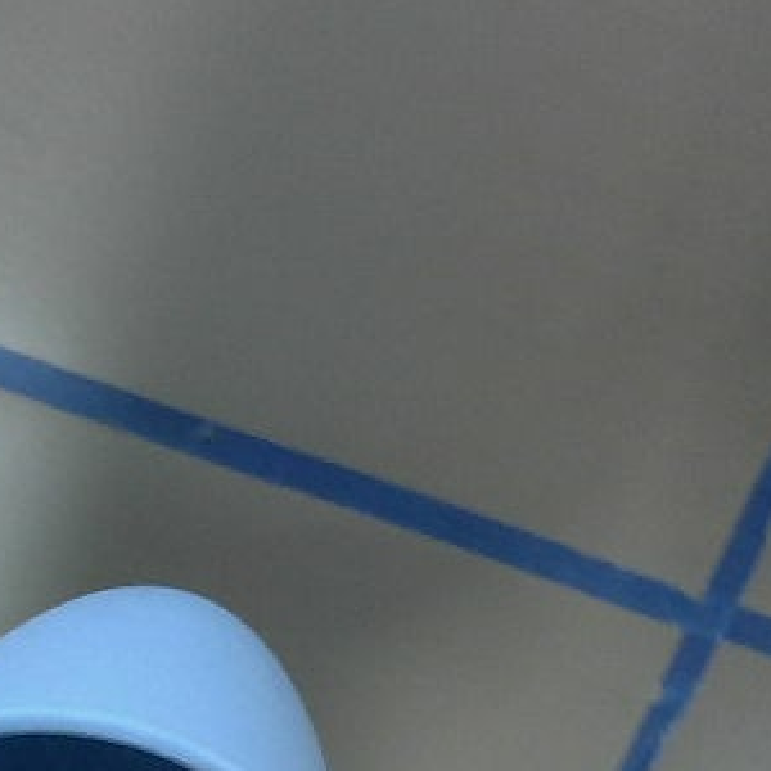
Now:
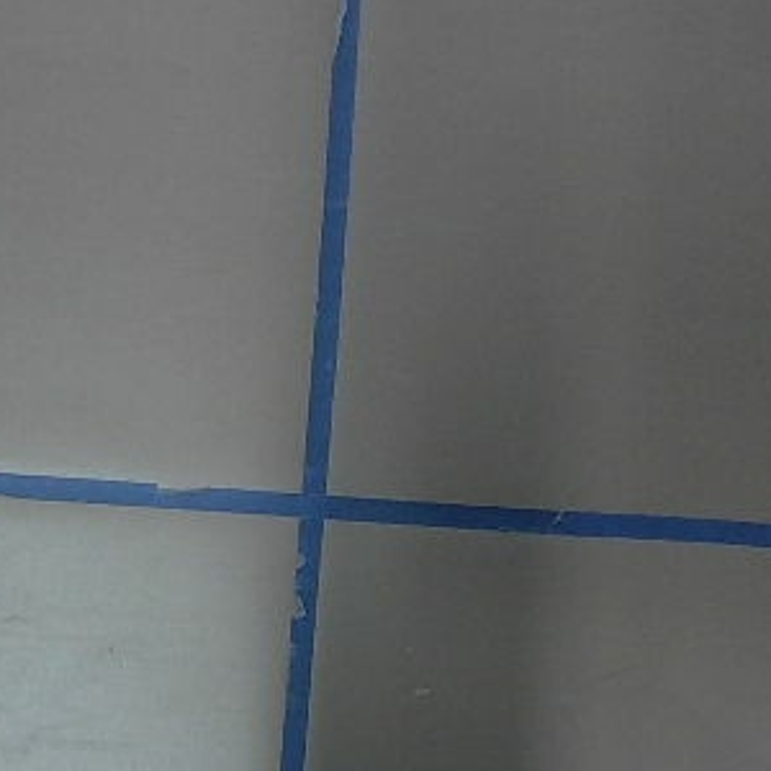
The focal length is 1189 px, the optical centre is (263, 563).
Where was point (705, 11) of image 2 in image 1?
out of view
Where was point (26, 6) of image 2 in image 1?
out of view
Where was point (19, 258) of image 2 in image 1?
out of view
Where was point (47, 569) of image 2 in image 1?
out of view
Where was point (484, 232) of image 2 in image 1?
out of view
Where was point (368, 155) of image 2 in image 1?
out of view
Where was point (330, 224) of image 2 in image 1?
out of view
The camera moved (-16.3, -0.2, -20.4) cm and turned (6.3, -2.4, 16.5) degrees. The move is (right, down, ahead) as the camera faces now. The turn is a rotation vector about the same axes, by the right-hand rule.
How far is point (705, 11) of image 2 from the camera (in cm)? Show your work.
Same point in image 1: out of view, so can't triangulate
Estimated depth ≈ 47.0 cm
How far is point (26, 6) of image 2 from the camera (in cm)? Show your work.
Same point in image 1: out of view, so can't triangulate
Estimated depth ≈ 46.7 cm
